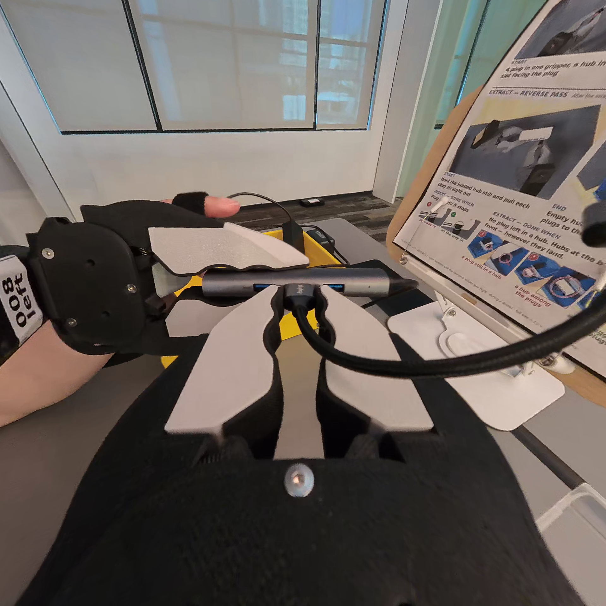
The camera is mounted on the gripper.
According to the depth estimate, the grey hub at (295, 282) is 148 millimetres from the camera.
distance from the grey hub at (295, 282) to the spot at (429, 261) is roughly 266 millimetres
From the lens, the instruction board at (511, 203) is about 275 millimetres away.
